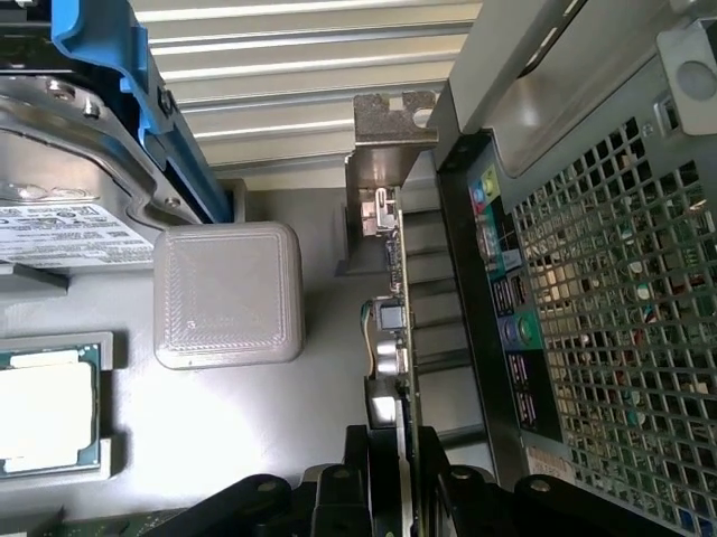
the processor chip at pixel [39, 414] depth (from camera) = 7.5 inches
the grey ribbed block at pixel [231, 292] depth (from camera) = 3.4 inches
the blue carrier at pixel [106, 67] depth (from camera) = 3.4 inches
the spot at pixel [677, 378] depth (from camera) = 4.5 inches
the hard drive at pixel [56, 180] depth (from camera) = 4.4 inches
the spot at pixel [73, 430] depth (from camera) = 7.5 inches
